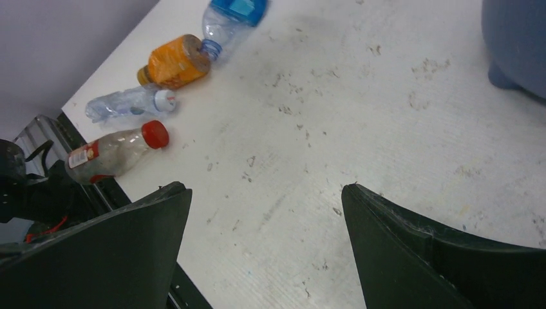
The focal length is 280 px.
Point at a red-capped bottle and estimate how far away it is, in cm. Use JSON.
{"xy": [103, 159], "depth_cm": 39.3}
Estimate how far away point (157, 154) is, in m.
0.41
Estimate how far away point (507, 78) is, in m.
0.26
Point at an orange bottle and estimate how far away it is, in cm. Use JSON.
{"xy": [177, 65], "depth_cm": 41.5}
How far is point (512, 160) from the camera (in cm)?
24.2
